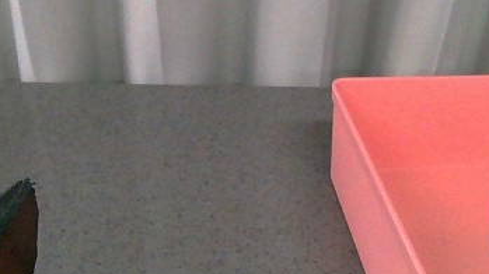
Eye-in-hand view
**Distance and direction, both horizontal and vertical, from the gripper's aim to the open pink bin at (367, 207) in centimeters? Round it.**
right: 11 centimetres, down: 23 centimetres

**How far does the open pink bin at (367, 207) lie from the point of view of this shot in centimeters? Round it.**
around 42 centimetres

